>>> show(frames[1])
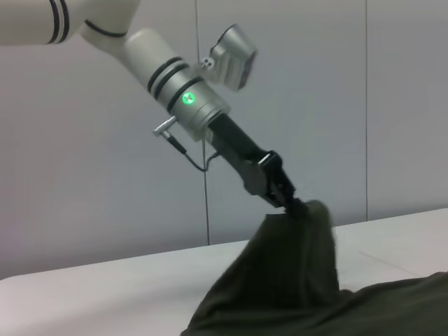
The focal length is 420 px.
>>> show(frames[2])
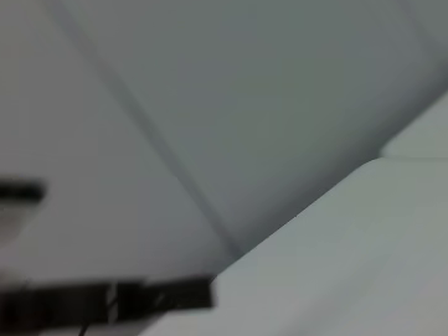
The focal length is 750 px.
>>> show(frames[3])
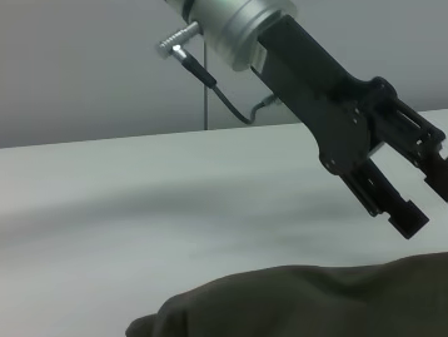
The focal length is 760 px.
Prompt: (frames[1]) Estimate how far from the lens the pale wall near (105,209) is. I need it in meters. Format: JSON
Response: {"answer_m": 0.814}

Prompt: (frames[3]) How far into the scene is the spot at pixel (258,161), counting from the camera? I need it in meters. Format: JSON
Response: {"answer_m": 0.760}

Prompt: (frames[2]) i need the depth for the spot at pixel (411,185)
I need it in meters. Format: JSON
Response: {"answer_m": 0.790}

